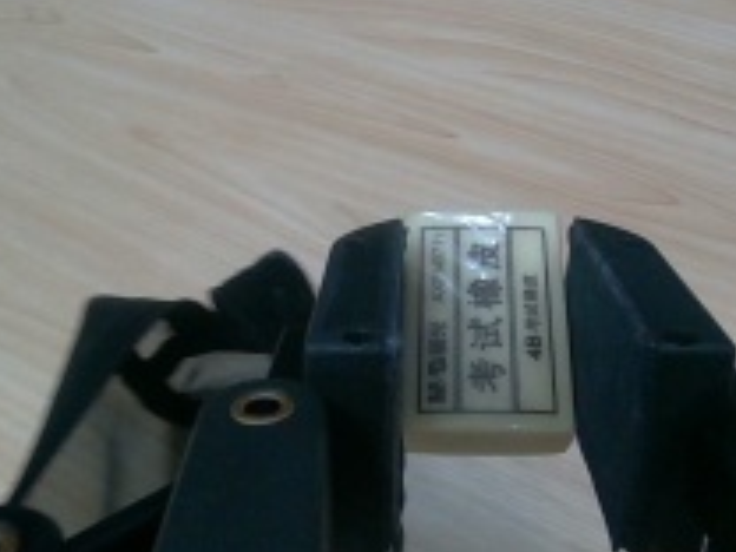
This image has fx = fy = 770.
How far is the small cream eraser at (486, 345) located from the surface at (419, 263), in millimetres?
It comes to 18 mm.
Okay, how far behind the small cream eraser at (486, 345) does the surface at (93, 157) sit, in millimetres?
Just about 258 mm.
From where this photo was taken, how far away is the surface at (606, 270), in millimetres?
Estimated at 88 mm.
